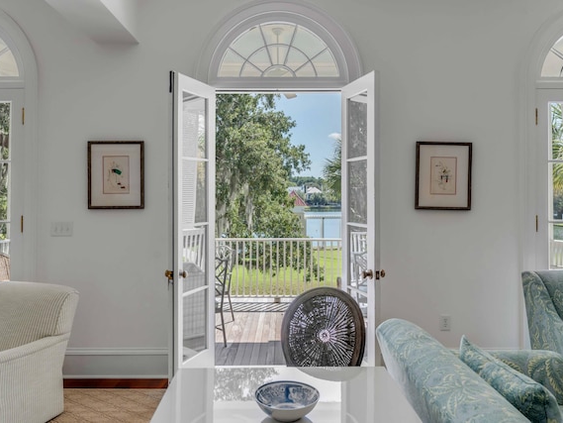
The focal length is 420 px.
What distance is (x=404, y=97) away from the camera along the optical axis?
3.25 meters

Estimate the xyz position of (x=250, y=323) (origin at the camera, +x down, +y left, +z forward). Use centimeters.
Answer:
(131, 36, 492)

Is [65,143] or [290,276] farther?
[290,276]

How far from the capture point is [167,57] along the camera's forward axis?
3235 millimetres

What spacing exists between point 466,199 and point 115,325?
2877 millimetres

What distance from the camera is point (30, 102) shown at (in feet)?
10.5

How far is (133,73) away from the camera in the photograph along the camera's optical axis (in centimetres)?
322

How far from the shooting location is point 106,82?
3.22m

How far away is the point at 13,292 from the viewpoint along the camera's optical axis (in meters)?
2.70

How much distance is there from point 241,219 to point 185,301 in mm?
4370

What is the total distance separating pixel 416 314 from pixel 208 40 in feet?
8.69

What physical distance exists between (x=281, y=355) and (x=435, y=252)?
170 cm

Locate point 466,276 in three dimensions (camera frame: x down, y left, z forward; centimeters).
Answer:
(51, -144, 326)

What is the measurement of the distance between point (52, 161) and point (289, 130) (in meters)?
4.64

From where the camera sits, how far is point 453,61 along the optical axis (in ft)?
10.7

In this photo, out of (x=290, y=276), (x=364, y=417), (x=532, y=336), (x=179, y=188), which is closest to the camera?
(x=364, y=417)

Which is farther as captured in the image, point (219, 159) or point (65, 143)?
point (219, 159)

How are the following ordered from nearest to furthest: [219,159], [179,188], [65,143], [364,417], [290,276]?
[364,417]
[179,188]
[65,143]
[290,276]
[219,159]

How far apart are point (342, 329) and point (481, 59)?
2.46m

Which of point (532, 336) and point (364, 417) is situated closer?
point (364, 417)

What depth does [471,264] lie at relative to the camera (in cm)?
327

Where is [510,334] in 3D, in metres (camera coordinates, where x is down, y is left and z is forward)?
(0.95, -1.78, 3.27)

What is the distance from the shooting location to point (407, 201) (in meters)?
3.25
